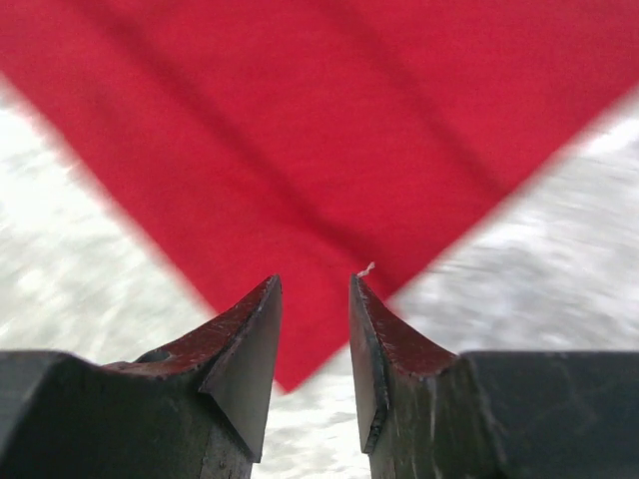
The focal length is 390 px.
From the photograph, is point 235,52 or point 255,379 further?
point 235,52

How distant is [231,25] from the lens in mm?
200

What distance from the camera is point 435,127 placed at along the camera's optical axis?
0.651 ft

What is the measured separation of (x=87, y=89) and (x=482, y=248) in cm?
23.4

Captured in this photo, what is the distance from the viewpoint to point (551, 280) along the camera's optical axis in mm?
213

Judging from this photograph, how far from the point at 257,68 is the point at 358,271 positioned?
0.121 meters

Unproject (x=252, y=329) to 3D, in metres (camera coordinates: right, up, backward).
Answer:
(-0.019, -0.023, -0.099)

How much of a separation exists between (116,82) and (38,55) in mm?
46

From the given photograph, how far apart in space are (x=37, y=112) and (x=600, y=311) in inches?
13.26

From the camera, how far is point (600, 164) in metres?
0.200

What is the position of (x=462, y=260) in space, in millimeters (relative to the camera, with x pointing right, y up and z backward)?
(75, -13, -216)

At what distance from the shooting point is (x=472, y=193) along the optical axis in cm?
20.4

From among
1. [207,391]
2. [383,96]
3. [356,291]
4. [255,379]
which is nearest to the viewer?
[207,391]

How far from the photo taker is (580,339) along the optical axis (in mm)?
218

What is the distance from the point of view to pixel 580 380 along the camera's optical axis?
0.106 feet

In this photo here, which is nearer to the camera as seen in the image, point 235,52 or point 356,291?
point 356,291

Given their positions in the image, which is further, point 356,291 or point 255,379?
point 356,291

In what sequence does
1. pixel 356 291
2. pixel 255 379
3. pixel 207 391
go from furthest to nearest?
pixel 356 291
pixel 255 379
pixel 207 391

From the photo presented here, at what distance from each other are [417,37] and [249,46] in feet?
0.278

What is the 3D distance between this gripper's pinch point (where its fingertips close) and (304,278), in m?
0.075

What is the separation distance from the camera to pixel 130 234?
233 mm

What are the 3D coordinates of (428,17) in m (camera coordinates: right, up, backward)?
(0.049, 0.105, -0.186)

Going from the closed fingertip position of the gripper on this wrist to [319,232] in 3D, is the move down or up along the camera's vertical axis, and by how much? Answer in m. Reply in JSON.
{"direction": "up", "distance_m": 0.021}

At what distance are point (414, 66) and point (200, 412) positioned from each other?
0.182 metres

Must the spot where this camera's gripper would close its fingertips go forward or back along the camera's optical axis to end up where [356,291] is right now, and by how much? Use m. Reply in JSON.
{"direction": "back", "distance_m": 0.023}

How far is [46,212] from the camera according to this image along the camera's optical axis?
9.26 inches

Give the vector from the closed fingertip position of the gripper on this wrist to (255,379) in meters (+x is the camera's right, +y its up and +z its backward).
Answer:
(-0.014, -0.019, 0.046)
